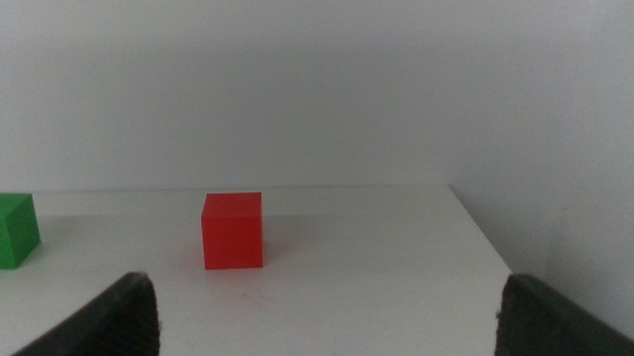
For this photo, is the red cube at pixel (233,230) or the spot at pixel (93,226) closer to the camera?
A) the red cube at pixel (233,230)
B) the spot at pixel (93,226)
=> A)
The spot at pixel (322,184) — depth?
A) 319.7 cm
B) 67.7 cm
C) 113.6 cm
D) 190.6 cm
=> B)
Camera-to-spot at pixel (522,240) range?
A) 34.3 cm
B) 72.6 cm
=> B)
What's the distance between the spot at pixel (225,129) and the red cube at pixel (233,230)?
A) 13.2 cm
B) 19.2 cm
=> B)
